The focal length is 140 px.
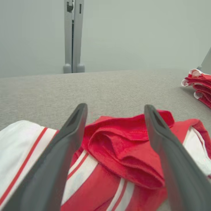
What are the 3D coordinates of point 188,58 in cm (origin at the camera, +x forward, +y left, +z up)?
(107.1, -64.5, 36.4)

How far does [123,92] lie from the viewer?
0.336 metres

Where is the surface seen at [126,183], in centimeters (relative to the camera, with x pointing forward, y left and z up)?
(14.6, -2.1, -7.9)

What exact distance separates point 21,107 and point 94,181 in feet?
0.601

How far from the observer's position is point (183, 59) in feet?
3.438

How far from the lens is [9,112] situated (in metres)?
0.236

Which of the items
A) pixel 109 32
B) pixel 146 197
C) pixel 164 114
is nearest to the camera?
pixel 146 197

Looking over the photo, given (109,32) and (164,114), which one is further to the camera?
(109,32)

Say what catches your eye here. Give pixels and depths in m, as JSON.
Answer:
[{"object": "garment", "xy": [126, 144], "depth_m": 0.161}]

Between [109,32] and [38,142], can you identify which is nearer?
[38,142]

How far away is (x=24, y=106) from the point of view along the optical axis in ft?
0.824

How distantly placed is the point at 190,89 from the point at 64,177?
1.449 ft

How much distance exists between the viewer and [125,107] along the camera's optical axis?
290mm

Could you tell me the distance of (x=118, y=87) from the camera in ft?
1.158

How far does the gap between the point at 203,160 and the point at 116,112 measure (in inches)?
6.21

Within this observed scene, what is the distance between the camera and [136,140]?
0.541 feet

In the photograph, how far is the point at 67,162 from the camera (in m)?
0.073

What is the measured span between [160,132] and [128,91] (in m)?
0.265
